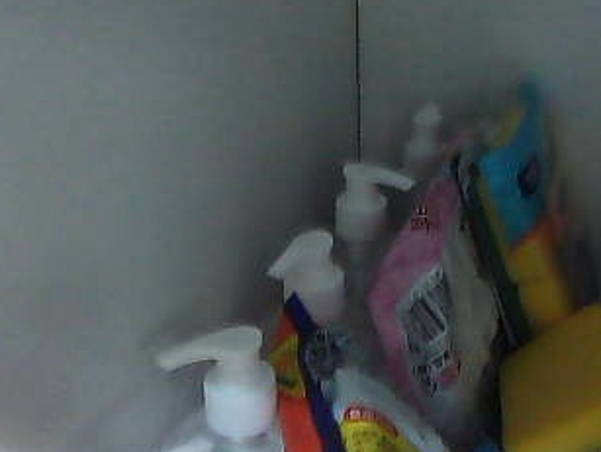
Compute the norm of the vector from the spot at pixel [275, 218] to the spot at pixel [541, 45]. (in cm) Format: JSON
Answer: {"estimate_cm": 20.6}
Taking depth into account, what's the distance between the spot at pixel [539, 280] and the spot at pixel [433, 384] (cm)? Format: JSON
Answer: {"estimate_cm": 10.5}
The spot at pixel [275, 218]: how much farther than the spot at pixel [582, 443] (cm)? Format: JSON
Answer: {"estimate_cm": 7.1}
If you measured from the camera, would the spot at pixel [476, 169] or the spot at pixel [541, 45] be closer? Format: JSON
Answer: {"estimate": "spot at pixel [476, 169]"}
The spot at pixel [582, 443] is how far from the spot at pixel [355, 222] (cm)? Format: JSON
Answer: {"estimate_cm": 16.5}
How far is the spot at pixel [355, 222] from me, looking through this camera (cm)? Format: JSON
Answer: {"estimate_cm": 48.7}
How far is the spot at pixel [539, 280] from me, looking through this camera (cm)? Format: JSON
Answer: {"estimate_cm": 50.2}
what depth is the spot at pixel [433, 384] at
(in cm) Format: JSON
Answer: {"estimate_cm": 44.0}
